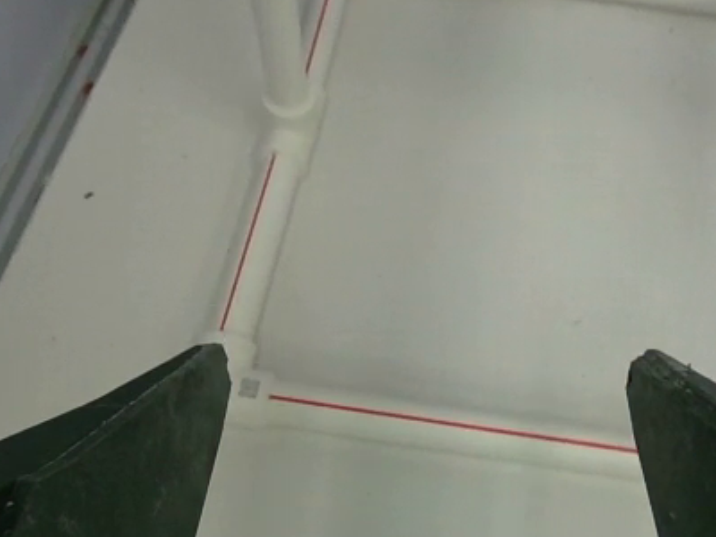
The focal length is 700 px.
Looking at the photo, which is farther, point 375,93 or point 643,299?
point 375,93

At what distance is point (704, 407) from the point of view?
0.341ft

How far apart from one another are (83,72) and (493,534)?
1.546ft

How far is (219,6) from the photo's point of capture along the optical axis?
1.868 feet

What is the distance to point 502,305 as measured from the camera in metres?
0.44

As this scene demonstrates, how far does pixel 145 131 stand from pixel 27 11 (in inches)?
5.99

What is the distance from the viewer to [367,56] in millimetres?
540

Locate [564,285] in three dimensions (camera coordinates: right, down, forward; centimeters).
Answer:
(13.5, 1.1, 44.6)

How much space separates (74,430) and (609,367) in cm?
37.5

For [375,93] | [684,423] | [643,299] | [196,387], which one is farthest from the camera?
[375,93]

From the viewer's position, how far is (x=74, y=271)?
1.528ft

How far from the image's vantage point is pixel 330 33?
550 mm

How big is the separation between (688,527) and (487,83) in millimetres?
457

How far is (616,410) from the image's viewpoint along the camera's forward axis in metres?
0.41

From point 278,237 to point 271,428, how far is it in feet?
0.42

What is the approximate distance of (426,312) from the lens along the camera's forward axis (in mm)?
442

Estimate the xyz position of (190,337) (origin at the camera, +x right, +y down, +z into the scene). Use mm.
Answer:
(-102, 43, 441)

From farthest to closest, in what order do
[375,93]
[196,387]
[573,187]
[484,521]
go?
[375,93] → [573,187] → [484,521] → [196,387]

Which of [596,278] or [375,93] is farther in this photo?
[375,93]

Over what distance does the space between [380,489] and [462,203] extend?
0.20 metres

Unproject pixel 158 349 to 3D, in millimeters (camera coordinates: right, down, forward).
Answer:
(-121, 50, 438)

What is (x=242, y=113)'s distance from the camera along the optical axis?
519 millimetres
